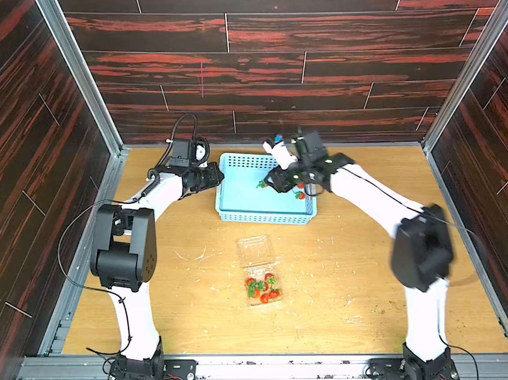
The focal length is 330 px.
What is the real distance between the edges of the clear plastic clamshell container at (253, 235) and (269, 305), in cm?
20.5
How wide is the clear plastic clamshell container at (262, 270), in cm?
9.8
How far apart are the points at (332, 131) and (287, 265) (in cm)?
53.8
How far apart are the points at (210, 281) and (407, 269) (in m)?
0.543
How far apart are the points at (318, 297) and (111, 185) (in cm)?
79.0
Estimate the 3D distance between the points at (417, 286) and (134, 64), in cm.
94.9
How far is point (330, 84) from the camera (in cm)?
103.3
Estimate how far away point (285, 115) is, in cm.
114.3
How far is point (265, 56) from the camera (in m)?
0.950
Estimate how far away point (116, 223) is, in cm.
57.4
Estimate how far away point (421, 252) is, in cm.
53.5
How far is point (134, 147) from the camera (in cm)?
125.8
